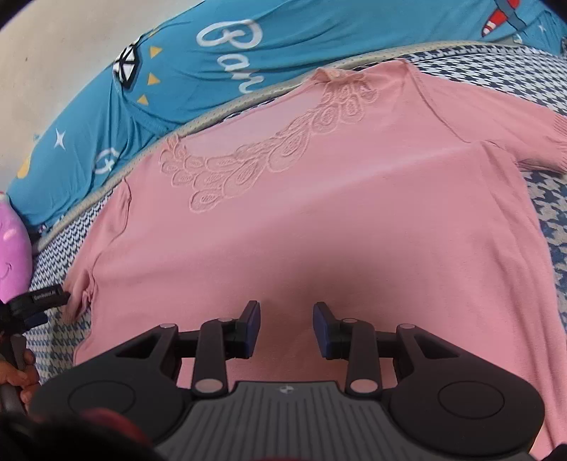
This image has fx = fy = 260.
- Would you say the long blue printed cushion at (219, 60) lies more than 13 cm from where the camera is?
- yes
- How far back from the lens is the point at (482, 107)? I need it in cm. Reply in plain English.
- The distance between the lens and the point at (482, 107) is 16.6 cm.
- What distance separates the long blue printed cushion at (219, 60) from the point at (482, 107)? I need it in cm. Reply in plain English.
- Taking depth into account, the long blue printed cushion at (219, 60) and the point at (482, 107) are 31.3 cm apart.
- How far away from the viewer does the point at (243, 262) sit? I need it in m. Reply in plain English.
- Seen from the camera, the point at (243, 262) lies at a depth of 0.190 m.
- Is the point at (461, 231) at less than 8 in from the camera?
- yes
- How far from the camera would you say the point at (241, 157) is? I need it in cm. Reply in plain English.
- The z-distance from the camera to the point at (241, 157) is 24.5 cm.
